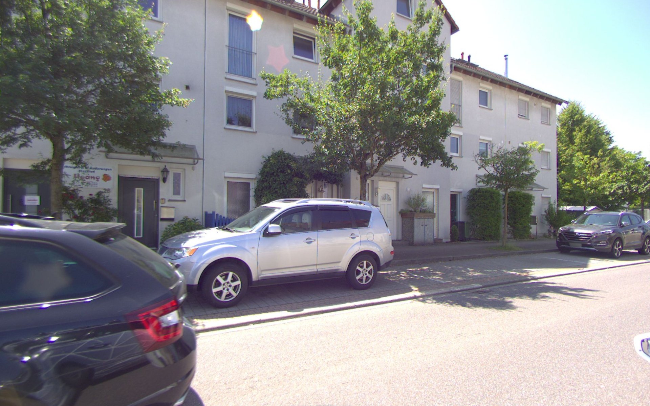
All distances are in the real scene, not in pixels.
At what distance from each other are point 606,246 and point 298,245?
12.3 meters

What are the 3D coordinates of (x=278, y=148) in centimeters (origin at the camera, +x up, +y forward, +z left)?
(179, 1096, 160)

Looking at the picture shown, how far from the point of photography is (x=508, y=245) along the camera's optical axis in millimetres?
12925

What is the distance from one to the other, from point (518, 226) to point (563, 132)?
1073 inches

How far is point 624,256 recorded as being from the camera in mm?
11807

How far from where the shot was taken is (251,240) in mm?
5349

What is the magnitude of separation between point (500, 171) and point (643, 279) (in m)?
6.04

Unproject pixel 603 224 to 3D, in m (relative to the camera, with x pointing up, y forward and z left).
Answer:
(-0.66, 12.13, -10.04)

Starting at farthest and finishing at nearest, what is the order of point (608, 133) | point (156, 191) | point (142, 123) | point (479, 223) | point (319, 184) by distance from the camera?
1. point (608, 133)
2. point (479, 223)
3. point (319, 184)
4. point (156, 191)
5. point (142, 123)

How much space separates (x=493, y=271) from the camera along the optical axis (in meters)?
8.57

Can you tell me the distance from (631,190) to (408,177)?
16586 mm

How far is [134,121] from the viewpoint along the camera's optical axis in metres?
5.92

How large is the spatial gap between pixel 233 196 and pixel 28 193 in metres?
5.30

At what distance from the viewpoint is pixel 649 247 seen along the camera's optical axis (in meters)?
15.2

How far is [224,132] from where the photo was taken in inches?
434

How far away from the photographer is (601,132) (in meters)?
38.5

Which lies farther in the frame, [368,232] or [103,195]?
[103,195]

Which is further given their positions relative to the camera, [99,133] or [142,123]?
[142,123]

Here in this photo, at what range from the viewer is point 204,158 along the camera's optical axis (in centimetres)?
1070

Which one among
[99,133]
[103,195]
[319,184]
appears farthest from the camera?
[319,184]

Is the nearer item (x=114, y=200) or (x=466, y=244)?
(x=114, y=200)

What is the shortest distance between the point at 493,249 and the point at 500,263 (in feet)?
8.04

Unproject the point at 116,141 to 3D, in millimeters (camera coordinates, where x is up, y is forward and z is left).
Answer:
(1105, 6035, 3816)
